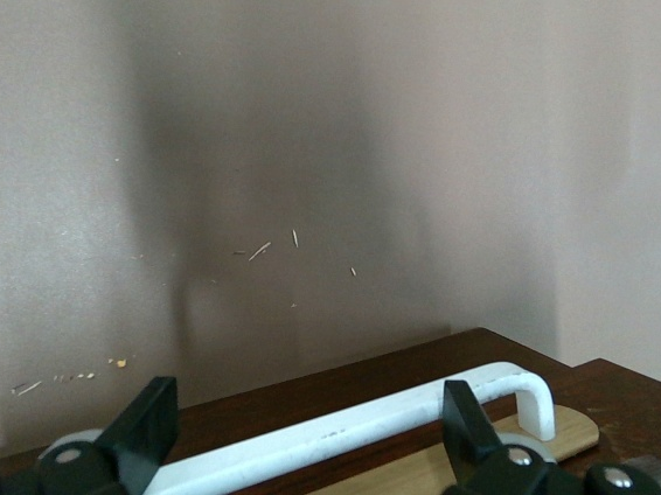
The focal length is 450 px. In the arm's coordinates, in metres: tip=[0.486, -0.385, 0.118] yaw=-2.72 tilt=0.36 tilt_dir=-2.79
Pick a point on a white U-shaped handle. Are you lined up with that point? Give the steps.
White U-shaped handle: at (236, 466)
Spot straight below the gripper: (251, 300)
Gap right in the picture ~ -0.030 m
Gap up in the picture ~ -0.008 m
Picture right, in the arm's axes = (cos(yaw), sin(yaw)) = (cos(-2.72), sin(-2.72)) = (-0.912, -0.409)
Picture up, in the arm's axes = (-sin(yaw), cos(yaw)) = (0.409, -0.912)
Move = gap right * picture right + gap up * picture up = -0.030 * (-0.912, -0.409) + (-0.008) * (0.409, -0.912) = (0.024, 0.020) m
Target = tip + move = (0.486, -0.385) + (0.024, 0.020) = (0.510, -0.365) m
Length of the move = sqrt(0.024**2 + 0.020**2) = 0.031 m
Lined up (within 0.02 m)? 0.031 >= 0.02, so no
